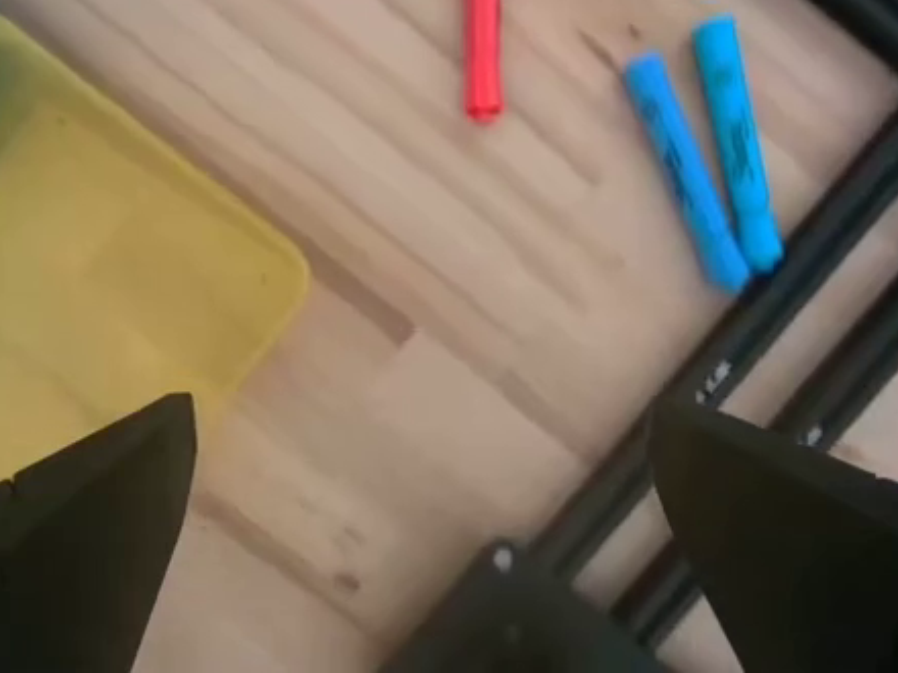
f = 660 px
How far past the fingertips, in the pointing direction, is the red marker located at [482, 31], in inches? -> Close to 9.8 in.
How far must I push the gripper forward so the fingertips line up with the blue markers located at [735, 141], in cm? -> About 22.8 cm along the axis.
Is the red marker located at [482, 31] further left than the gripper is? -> No
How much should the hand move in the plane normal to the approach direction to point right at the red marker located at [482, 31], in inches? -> The in-plane displacement from the gripper axis to the red marker located at [482, 31] amounts to 1.9 in right and 2.8 in up.
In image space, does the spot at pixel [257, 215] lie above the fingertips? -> Yes.
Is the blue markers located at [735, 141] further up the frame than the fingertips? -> Yes.
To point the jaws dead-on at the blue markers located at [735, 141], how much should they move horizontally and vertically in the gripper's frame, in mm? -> It's 169 mm right and 21 mm up in the gripper's frame.
